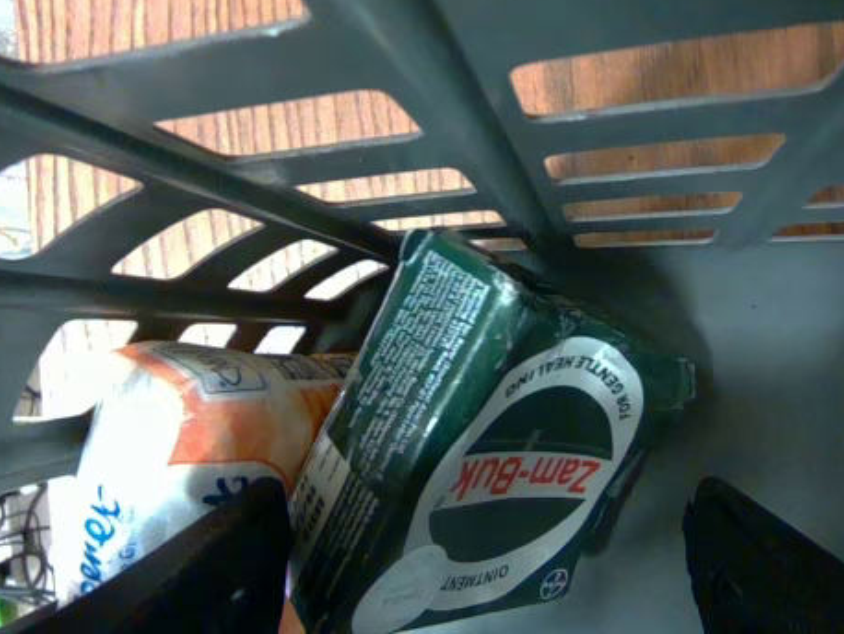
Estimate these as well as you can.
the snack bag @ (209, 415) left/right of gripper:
Left
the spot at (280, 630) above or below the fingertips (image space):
Below
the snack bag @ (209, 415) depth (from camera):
8.9 cm
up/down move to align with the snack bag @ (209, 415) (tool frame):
Up 1.8 cm
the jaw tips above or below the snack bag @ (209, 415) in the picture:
Below
